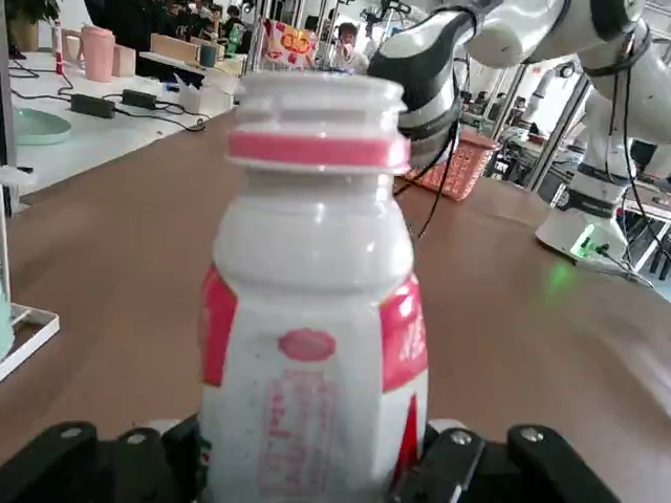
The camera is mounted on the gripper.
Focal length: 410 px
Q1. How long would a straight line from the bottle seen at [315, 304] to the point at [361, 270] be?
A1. 1 centimetre

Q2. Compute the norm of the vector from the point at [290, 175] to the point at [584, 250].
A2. 106 centimetres

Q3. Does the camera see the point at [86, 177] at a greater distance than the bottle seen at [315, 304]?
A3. yep

